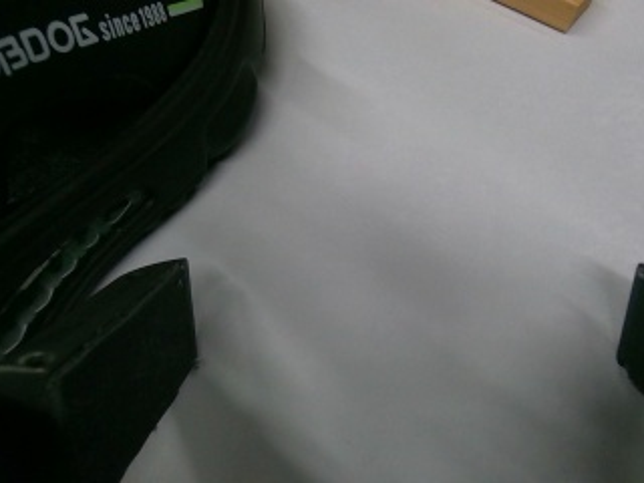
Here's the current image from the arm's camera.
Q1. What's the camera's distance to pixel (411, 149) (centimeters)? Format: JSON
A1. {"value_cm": 12.1}

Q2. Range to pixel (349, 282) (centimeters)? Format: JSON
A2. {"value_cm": 10.5}

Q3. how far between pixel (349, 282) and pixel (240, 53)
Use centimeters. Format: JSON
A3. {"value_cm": 6.3}

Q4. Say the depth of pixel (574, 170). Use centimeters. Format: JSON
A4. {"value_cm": 11.5}

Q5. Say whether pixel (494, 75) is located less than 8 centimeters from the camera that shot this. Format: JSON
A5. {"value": false}

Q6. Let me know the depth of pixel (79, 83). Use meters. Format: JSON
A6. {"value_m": 0.083}

